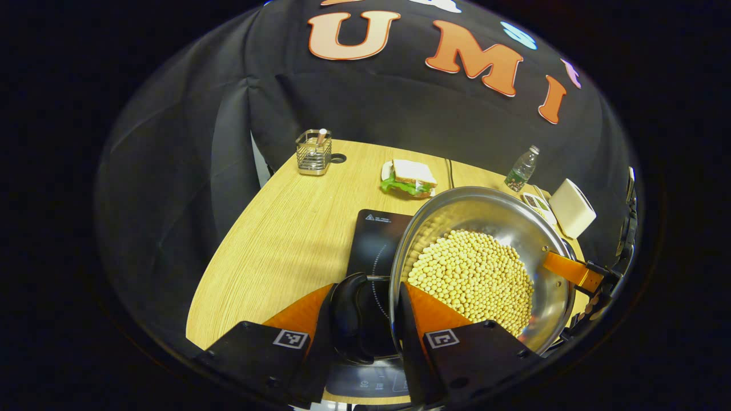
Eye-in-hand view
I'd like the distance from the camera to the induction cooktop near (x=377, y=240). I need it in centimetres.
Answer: I'd estimate 27.4 centimetres.
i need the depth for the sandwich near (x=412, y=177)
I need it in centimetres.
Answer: Depth: 43.8 centimetres.
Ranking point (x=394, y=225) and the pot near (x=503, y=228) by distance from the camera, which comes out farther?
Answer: It's point (x=394, y=225).
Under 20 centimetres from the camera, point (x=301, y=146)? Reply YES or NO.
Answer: NO
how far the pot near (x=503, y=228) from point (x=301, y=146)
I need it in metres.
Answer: Just about 0.455 metres.
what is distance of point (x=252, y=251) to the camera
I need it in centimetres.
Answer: Depth: 27.8 centimetres.
